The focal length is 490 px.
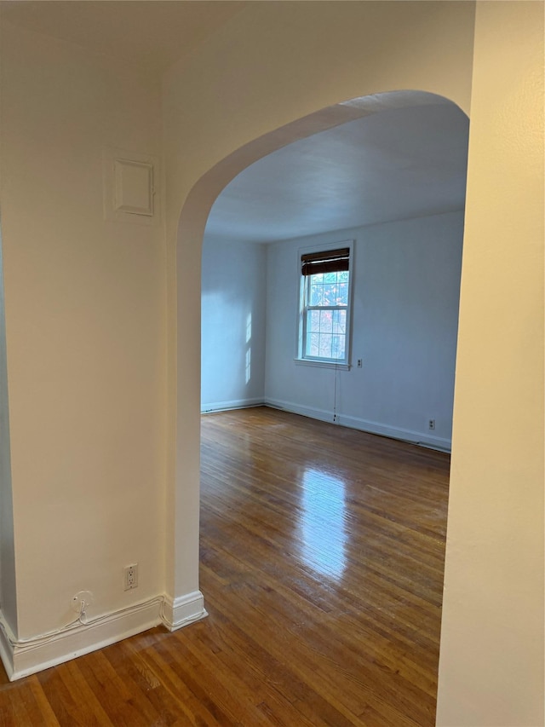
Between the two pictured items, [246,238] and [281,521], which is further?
[246,238]

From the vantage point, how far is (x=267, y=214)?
5.27 meters

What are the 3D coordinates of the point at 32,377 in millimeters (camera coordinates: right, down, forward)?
(-956, 54, 1956)

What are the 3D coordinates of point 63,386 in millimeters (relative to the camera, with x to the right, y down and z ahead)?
(-868, 95, 2035)

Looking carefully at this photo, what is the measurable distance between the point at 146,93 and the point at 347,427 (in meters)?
5.01

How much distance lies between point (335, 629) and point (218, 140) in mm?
2255

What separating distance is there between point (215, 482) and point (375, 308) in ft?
9.95

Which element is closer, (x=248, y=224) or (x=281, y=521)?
(x=281, y=521)

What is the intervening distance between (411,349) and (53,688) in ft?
15.4

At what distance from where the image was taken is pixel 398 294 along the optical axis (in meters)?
5.77

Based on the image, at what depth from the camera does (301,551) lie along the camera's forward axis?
10.2 feet

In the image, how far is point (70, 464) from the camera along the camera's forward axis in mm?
2080

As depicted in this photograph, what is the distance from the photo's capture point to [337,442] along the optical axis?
225 inches

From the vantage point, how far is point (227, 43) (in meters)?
1.82

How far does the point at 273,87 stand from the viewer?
1.64 m

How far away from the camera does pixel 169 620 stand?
234 cm

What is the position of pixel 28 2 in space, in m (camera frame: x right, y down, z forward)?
(-0.83, -1.22, 1.66)

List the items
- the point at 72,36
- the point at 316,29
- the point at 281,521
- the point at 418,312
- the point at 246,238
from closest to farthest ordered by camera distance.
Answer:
the point at 316,29 → the point at 72,36 → the point at 281,521 → the point at 418,312 → the point at 246,238

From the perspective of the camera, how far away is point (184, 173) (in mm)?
2100

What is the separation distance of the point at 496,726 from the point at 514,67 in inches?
52.3

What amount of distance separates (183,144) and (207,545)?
2.36 m

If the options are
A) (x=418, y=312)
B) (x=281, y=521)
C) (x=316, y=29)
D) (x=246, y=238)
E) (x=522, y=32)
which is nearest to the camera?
(x=522, y=32)

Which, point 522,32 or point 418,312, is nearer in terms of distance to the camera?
point 522,32
